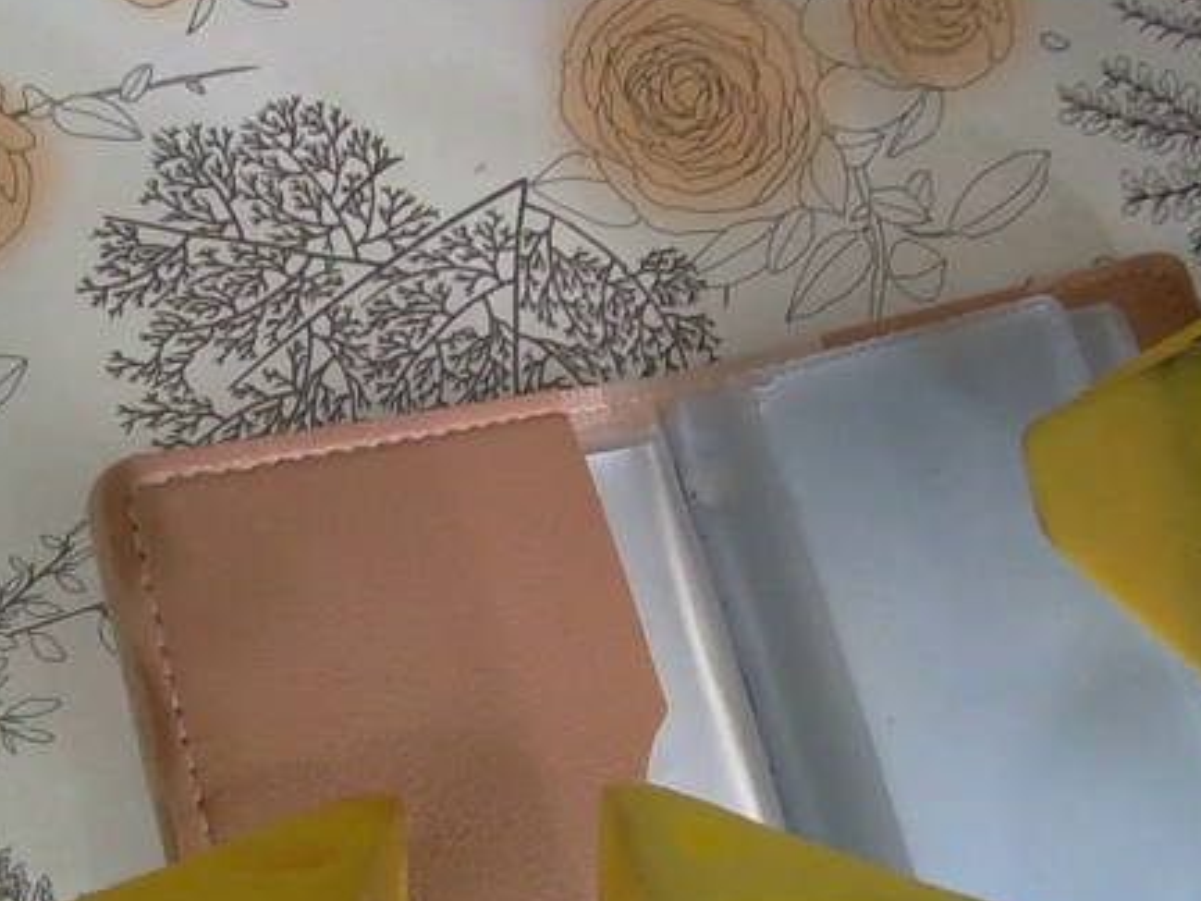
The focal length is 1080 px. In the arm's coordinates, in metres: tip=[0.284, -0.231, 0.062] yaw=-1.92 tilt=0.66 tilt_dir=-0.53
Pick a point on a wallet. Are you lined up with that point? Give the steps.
Wallet: pixel (766, 586)
Spot straight below the gripper: (459, 793)
Gap right in the image ≈ 0.043 m
Gap up in the image ≈ 0.025 m
Image right, in the arm's axes = (cos(yaw), sin(yaw)) = (cos(-1.92), sin(-1.92)) = (-0.342, -0.940)
Image up, in the arm's axes = (-sin(yaw), cos(yaw)) = (0.940, -0.342)
Move = gap right × image right + gap up × image up = 0.043 × (-0.342, -0.940) + 0.025 × (0.940, -0.342) = (0.009, -0.049) m
New position = tip + move = (0.284, -0.231) + (0.009, -0.049) = (0.293, -0.280) m
Distance to move = √(0.009² + (-0.049)²) = 0.050 m
Lined up (within 0.02 m)? 0.050 ≥ 0.02, so no
